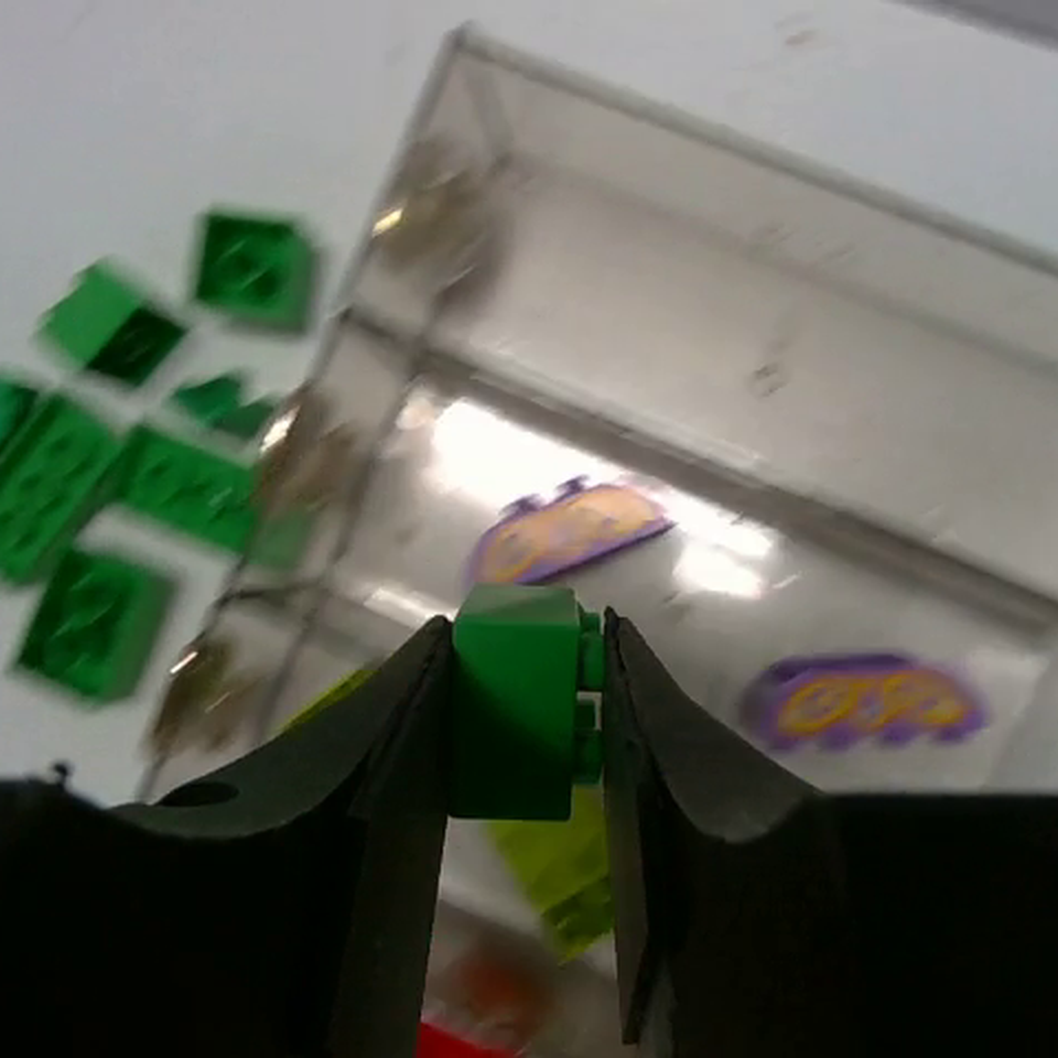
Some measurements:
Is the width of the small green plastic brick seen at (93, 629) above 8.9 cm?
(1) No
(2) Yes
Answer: (1) No
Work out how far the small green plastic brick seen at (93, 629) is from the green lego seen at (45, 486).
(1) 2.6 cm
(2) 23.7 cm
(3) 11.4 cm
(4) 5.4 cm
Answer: (4) 5.4 cm
